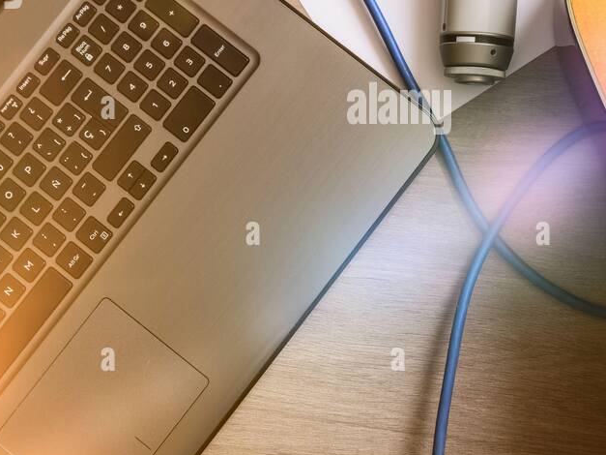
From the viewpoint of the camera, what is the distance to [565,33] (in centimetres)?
56

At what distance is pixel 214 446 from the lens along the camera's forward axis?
0.64 meters

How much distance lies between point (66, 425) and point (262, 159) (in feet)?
0.77

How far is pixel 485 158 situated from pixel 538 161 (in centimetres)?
5

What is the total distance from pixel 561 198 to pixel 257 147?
261 millimetres

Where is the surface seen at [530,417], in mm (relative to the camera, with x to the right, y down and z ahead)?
(190, 158, 616)

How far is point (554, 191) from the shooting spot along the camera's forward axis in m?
0.61

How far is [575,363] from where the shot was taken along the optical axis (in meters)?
0.61

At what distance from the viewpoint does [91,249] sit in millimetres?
570

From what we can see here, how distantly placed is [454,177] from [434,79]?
89 mm

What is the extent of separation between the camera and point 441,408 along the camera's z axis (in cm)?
60

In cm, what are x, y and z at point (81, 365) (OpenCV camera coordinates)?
(-16, 10, 57)

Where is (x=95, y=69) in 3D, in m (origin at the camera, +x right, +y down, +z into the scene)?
(-0.15, -0.12, 0.57)

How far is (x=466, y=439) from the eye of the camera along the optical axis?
62 centimetres

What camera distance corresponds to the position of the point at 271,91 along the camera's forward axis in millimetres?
559

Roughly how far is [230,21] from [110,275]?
207 mm

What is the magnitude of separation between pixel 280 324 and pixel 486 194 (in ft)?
0.67

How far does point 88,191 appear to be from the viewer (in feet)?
1.86
